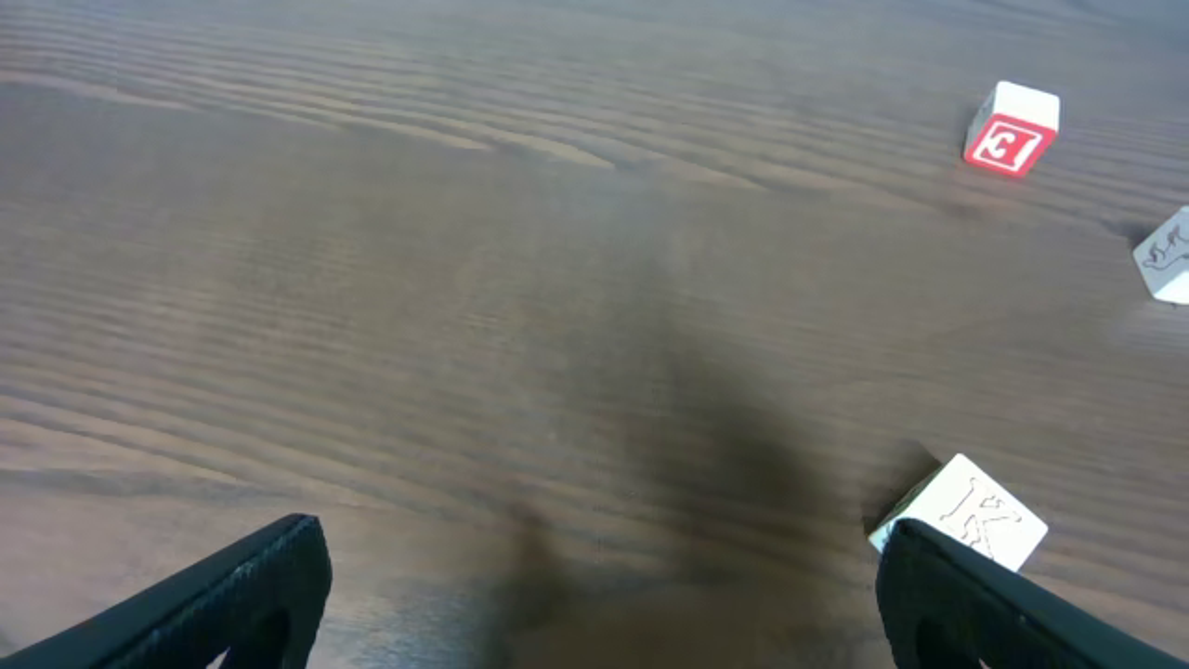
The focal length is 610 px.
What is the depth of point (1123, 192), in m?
0.302
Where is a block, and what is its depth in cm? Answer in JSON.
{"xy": [1017, 119], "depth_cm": 28.5}
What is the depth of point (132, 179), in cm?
27.5
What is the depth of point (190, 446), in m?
0.205
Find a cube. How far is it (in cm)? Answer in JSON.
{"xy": [1162, 253], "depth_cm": 26.1}
